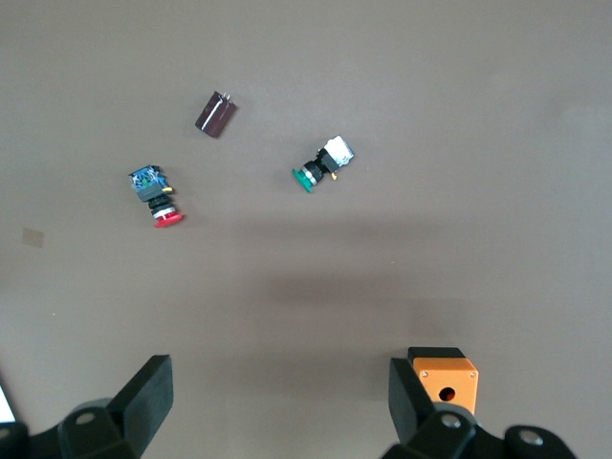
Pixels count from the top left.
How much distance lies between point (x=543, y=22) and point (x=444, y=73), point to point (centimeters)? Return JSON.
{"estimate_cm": 13.5}
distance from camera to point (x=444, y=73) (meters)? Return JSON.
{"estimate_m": 0.472}
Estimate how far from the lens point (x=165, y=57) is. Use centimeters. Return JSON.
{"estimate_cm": 47.4}
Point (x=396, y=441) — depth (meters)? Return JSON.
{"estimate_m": 0.572}
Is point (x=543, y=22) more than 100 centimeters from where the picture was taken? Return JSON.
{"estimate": false}
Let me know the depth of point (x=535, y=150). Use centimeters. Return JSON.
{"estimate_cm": 48.8}
